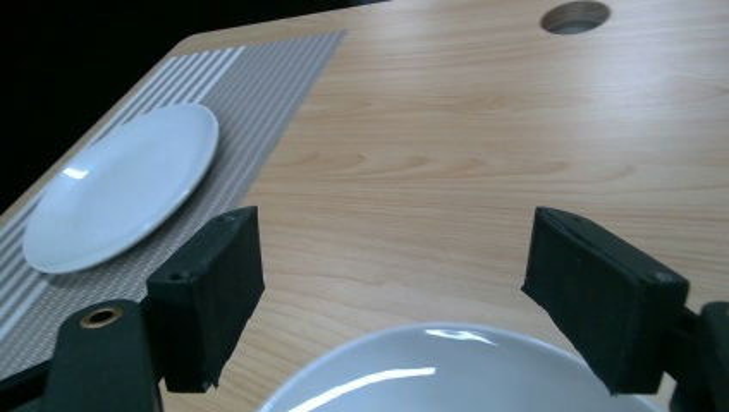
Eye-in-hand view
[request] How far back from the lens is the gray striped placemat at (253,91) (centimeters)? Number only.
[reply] 40.1
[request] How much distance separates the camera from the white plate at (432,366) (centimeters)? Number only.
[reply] 15.8
